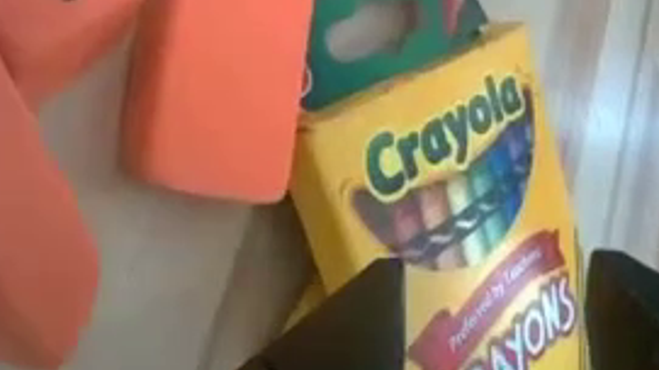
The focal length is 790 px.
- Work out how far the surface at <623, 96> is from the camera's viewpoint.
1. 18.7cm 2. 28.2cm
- 2. 28.2cm
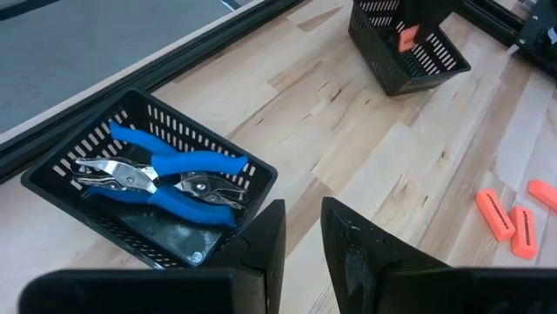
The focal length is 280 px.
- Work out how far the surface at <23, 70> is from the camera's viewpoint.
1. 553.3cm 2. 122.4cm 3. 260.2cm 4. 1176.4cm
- 2. 122.4cm
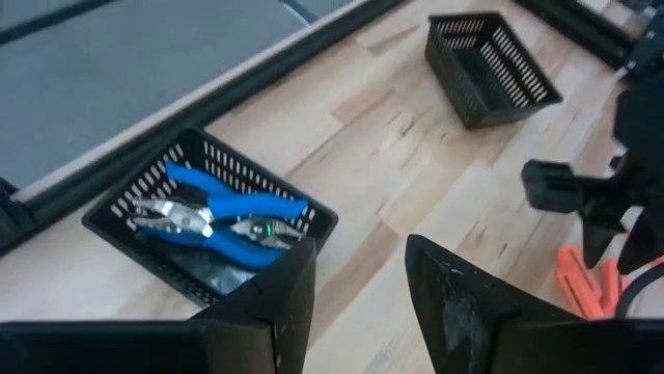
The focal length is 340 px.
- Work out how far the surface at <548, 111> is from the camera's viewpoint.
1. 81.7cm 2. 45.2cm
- 2. 45.2cm
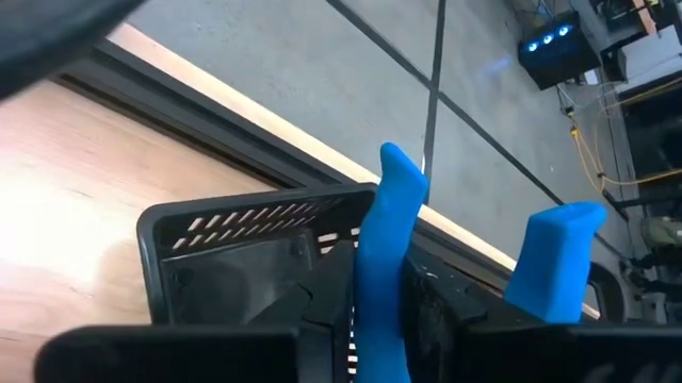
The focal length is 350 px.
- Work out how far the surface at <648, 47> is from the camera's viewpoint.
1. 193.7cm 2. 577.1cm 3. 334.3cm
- 3. 334.3cm
